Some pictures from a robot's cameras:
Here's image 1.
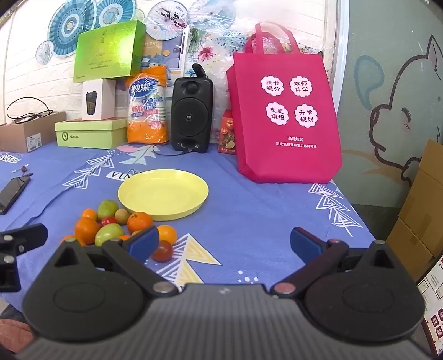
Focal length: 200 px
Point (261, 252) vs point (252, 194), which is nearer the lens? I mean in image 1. point (261, 252)
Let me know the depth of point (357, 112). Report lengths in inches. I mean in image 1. 25.9
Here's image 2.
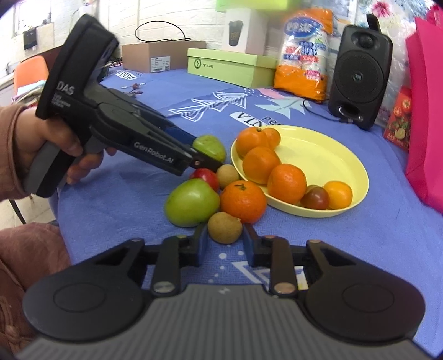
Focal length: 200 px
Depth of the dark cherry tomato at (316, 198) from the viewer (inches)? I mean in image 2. 7.1
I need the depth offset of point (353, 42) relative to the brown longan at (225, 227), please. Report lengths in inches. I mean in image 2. 6.0
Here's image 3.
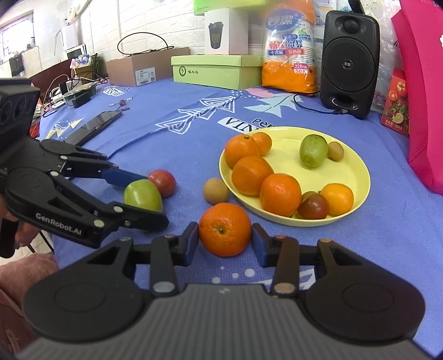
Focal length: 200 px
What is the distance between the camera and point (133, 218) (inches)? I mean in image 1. 11.6
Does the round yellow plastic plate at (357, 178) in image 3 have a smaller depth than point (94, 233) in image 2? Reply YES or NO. NO
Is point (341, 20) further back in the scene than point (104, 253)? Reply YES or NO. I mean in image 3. YES
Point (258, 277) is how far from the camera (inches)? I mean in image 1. 9.6
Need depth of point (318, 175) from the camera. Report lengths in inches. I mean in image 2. 9.7
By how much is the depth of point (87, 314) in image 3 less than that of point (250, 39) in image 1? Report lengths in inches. 21.2
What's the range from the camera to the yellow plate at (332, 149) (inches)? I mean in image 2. 11.3
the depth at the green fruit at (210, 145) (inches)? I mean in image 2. 8.9
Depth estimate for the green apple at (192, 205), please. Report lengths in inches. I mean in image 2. 6.3
